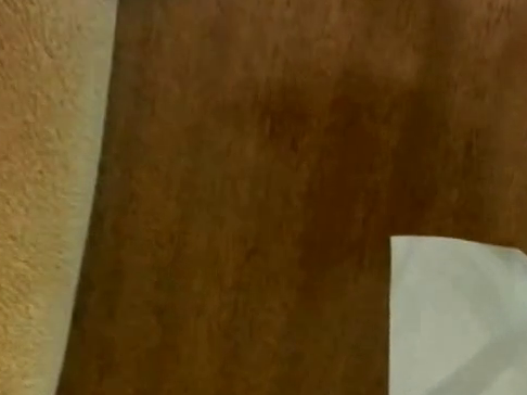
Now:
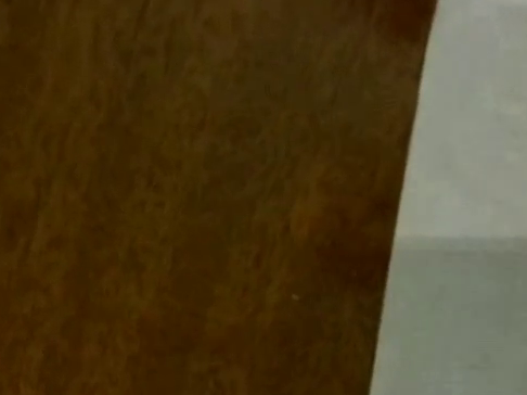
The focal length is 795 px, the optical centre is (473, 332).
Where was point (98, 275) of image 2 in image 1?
out of view
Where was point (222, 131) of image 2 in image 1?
[284, 365]
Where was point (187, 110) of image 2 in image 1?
[263, 358]
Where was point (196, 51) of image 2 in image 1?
[265, 327]
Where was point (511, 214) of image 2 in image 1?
[452, 374]
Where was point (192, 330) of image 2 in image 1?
out of view
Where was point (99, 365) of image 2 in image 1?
out of view
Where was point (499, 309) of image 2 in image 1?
out of view
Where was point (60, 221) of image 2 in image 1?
out of view
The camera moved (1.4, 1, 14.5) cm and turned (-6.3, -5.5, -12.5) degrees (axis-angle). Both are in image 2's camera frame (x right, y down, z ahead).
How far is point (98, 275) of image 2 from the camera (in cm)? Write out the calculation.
In image 1: out of view, so can't triangulate
Depth by eye ≈ 19.3 cm
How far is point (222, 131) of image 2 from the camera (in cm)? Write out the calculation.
In image 1: (284, 365)
Lens distortion: small
With the camera's turn undone = (284, 365) rotated by (6.3, 5.5, 12.5) degrees = (369, 245)
Disparity in x = 369 - 222 = 147 px
Pixels from centre = 369 - 473 = -104 px
Depth = (focal length * move right - pixels from centre * move ahead) / disparity = (795 * 1.4 - (-104) * 14.5) / 147 = (1113 - (-1508)) / 147 = 2621 / 147 = 17.8 cm
